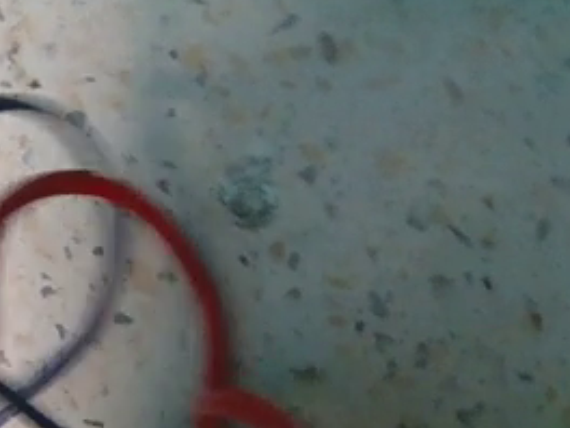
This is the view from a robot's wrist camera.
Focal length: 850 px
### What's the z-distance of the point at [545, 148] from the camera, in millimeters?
90 mm.

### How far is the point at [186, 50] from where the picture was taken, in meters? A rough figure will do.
0.10 m.

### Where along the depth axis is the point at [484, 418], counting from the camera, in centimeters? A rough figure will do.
10 cm.

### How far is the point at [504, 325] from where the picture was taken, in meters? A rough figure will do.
0.09 m.

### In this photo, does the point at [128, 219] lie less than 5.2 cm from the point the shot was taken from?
No.

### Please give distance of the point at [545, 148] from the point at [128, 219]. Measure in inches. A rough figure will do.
2 in.

